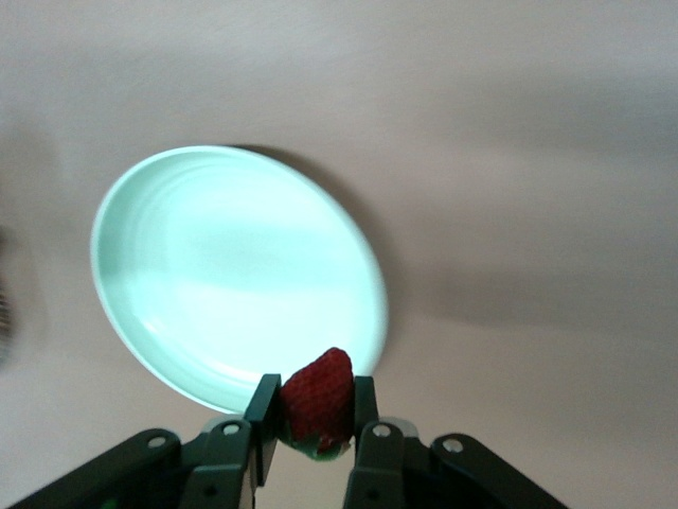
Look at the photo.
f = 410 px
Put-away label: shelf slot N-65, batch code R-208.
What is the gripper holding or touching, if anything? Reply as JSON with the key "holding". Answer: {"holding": "strawberry"}
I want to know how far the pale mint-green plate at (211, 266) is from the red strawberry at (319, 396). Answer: About 16.9 cm.
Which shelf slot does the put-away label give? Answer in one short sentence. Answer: The label gives shelf slot N-65.
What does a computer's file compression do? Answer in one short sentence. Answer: It makes files smaller so they take up less storage space.
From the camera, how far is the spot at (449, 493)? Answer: 10.4 cm from the camera.
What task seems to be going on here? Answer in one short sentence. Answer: The gripper seems to be moving a strawberry to or from a plate.
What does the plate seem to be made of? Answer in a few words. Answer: Probably smooth plastic or ceramic
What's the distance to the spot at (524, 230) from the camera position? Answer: Close to 23.0 cm.
